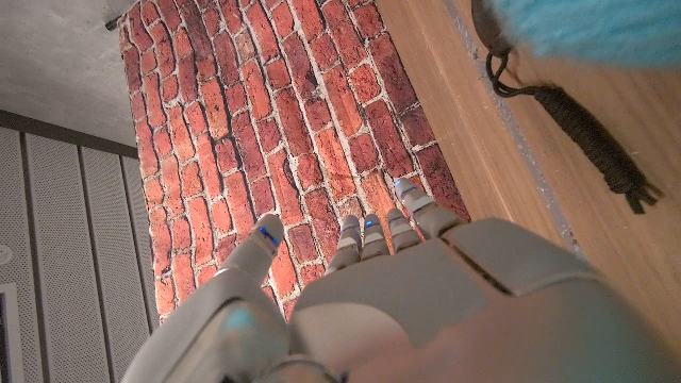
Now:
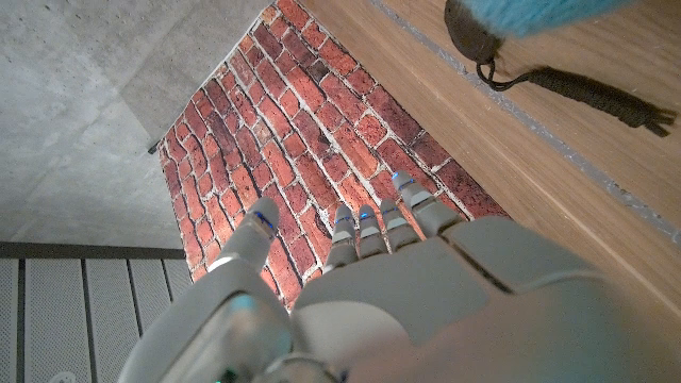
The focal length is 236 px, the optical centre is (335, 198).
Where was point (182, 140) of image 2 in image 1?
[148, 25]
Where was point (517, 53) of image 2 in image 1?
[535, 58]
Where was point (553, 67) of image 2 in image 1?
[566, 90]
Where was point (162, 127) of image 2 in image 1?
[126, 0]
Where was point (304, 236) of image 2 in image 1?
[268, 178]
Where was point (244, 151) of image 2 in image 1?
[220, 63]
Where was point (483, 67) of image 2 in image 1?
[494, 60]
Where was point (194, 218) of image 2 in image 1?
[152, 124]
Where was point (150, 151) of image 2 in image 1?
[108, 26]
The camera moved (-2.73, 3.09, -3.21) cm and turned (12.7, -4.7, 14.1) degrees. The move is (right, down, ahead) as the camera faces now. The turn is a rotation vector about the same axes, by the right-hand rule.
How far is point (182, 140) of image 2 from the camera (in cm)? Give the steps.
Same point in image 1: (148, 25)
Lens distortion: small, but non-square pixels can throw off triangulation
Estimated depth ≈ 97.6 cm
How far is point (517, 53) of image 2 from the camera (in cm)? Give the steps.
Same point in image 1: (535, 58)
Lens distortion: small, but non-square pixels can throw off triangulation
Estimated depth ≈ 22.9 cm
